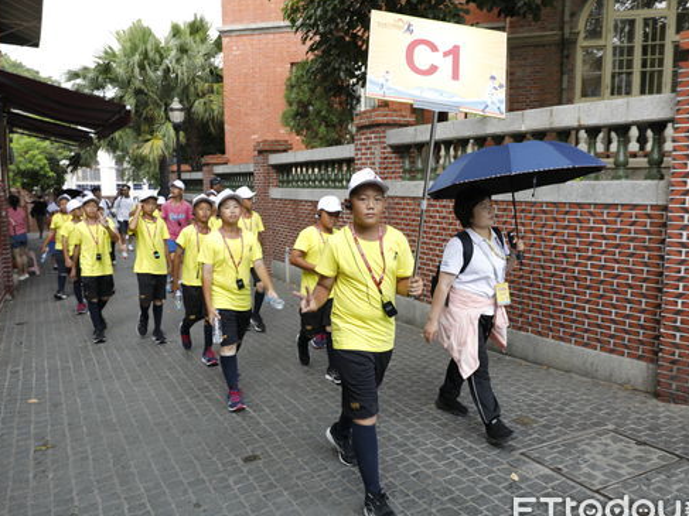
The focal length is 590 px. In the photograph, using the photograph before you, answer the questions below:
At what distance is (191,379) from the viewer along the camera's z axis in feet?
20.5

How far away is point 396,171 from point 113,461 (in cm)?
586

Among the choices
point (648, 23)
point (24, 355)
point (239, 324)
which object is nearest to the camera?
point (239, 324)

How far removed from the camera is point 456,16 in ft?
33.0

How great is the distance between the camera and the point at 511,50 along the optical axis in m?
13.5

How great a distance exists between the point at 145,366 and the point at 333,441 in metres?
3.29

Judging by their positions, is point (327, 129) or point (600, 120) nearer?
point (600, 120)

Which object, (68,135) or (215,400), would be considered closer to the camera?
(215,400)

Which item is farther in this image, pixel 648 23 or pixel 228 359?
pixel 648 23

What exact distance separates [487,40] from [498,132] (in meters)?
1.82

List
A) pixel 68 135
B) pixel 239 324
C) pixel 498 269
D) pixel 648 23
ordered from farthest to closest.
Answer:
pixel 68 135 > pixel 648 23 > pixel 239 324 > pixel 498 269

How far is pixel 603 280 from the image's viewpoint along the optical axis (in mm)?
5757

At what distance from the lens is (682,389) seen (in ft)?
16.7

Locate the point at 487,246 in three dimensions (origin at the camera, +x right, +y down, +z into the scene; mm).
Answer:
(1083, -86, 4465)

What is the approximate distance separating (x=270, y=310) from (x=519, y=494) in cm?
659

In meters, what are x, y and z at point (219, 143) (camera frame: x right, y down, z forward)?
(-5.51, -5.08, 26.13)

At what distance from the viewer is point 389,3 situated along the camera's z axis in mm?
10099

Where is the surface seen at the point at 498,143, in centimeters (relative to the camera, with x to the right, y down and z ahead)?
(185, -137, 705)

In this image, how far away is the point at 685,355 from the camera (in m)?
5.05

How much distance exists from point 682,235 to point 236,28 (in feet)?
58.5

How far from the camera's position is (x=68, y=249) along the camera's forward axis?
9.02 metres

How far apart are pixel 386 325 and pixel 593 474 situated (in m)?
1.79

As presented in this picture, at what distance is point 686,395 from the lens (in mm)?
5072
